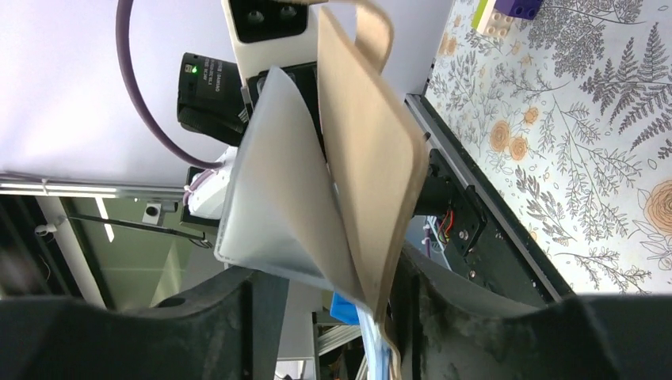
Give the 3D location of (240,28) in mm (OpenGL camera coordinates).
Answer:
(-55, 92, -189)

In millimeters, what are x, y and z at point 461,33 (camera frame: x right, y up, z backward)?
(195, 256, -542)

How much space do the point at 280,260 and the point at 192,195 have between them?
45.9 centimetres

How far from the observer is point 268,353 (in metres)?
0.10

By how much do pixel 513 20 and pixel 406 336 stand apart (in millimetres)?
453

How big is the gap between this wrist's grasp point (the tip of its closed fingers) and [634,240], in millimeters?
259

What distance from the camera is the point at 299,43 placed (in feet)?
0.67

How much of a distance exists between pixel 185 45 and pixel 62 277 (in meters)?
3.34

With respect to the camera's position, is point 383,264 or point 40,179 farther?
point 40,179

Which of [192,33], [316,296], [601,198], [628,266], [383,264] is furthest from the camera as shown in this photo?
[316,296]

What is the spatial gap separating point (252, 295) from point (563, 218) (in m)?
0.34

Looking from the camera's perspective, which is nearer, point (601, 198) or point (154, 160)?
point (601, 198)

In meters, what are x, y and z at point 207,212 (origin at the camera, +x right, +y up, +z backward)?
(-0.199, -0.028, -0.515)

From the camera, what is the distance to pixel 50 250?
9.207 ft

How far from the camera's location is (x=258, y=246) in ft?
0.34

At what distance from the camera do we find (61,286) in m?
3.01

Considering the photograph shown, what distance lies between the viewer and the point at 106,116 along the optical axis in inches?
27.86

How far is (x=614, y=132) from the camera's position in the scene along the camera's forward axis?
28.5 centimetres

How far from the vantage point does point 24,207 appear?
251.9 cm

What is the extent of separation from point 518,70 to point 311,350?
224.8 centimetres

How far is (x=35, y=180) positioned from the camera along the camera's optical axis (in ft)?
2.56

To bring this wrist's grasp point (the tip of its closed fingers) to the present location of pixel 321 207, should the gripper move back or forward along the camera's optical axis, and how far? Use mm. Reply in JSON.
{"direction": "back", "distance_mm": 30}

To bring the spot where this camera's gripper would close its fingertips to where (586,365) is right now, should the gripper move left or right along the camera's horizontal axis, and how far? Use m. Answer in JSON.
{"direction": "right", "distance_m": 0.024}

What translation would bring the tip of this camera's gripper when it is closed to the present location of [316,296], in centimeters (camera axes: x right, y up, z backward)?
(-17.1, -75.8, -244.1)

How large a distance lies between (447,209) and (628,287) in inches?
10.98

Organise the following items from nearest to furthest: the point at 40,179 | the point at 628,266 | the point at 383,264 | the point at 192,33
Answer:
the point at 383,264
the point at 628,266
the point at 192,33
the point at 40,179

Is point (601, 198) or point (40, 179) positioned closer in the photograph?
point (601, 198)
